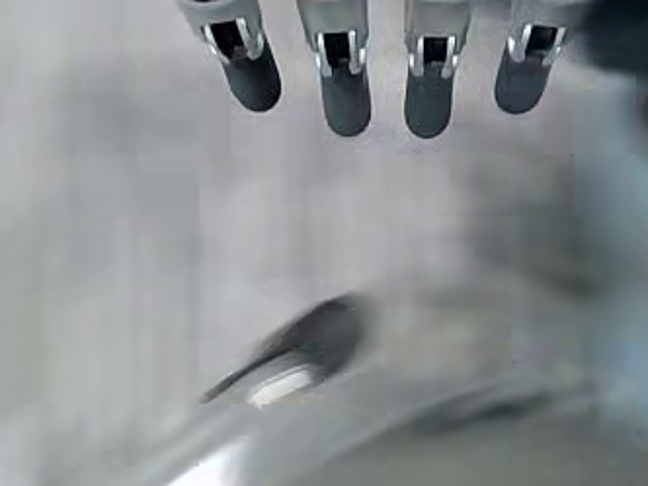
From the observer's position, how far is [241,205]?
1.903 ft

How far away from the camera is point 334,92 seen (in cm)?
16.9

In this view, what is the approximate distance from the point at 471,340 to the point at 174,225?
29.8cm

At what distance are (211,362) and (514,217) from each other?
0.320 metres

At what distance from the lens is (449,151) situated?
59.9cm

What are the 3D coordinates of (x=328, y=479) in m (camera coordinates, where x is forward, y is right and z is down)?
(0.189, 0.002, 0.071)

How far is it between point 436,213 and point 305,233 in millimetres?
129

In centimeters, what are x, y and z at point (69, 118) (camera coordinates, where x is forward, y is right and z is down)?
(57.9, -22.5, -11.3)

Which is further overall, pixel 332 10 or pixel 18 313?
pixel 18 313

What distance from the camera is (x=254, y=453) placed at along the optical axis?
215 mm

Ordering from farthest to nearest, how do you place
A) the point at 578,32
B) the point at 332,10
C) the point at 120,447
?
the point at 120,447 > the point at 332,10 > the point at 578,32

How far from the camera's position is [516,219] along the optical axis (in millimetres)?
597

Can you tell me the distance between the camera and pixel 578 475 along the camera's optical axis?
153 millimetres

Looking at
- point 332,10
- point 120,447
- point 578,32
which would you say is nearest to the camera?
point 578,32

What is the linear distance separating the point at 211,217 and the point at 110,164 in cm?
10.0

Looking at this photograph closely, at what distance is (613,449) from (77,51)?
1.873 feet

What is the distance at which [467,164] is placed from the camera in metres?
0.599

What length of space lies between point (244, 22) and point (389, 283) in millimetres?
463

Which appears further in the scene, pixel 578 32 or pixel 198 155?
pixel 198 155

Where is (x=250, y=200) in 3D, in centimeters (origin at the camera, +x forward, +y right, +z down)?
(58.1, -6.6, -4.0)

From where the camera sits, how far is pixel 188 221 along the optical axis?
57.6 cm

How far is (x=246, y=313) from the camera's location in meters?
0.571
